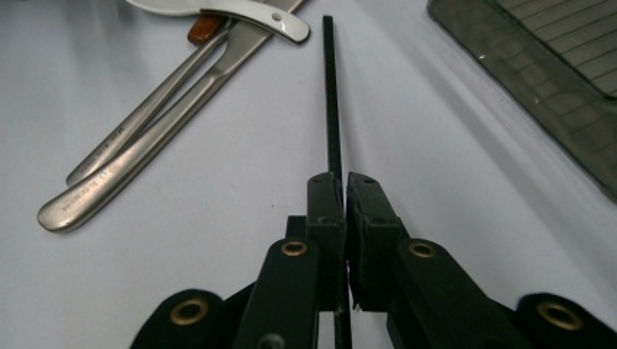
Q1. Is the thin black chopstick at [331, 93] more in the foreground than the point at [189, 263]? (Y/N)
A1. N

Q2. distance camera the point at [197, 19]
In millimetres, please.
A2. I'd estimate 197 millimetres.

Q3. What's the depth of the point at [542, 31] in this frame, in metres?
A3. 0.174 metres from the camera.

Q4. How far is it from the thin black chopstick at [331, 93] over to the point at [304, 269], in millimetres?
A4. About 116 millimetres.

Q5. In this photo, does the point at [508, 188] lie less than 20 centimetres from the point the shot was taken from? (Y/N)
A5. Y

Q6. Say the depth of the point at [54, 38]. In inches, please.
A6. About 8.3 inches from the camera.

